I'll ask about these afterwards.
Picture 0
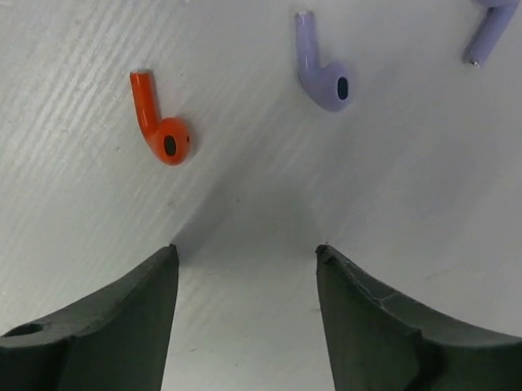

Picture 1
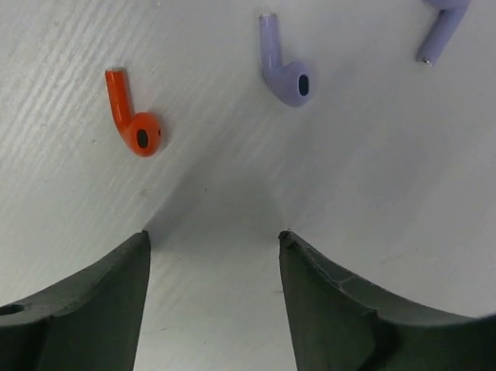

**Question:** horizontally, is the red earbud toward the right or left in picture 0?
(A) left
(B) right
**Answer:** A

